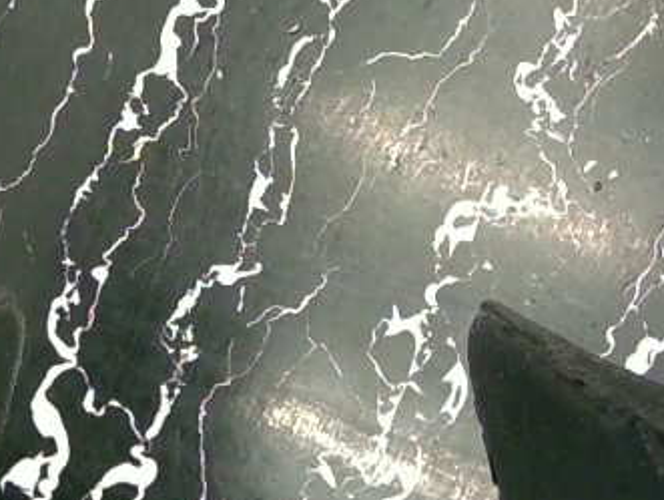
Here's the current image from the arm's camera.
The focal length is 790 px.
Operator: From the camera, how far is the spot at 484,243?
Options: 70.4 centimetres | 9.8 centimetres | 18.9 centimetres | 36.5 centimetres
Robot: 36.5 centimetres
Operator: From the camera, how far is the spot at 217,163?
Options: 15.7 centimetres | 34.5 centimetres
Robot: 34.5 centimetres
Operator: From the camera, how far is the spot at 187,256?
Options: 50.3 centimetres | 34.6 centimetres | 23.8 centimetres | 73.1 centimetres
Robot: 34.6 centimetres
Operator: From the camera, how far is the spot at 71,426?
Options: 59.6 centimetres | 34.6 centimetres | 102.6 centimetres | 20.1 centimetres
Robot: 34.6 centimetres
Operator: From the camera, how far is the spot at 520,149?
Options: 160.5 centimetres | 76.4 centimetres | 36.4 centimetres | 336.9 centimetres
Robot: 36.4 centimetres
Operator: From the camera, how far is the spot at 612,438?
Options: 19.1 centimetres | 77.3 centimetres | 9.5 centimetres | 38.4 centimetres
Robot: 9.5 centimetres
